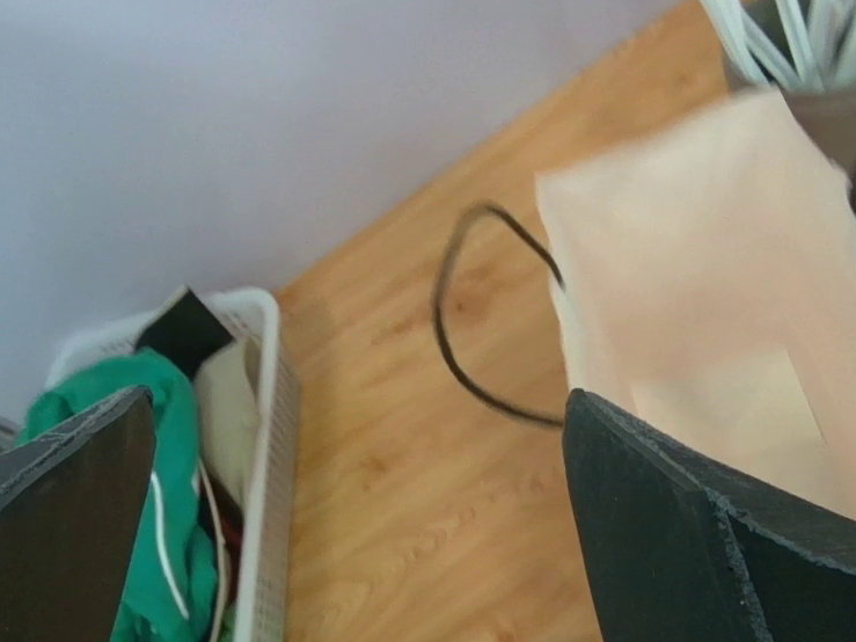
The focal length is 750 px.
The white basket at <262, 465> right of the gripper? no
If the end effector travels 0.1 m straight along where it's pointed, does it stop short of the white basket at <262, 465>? yes
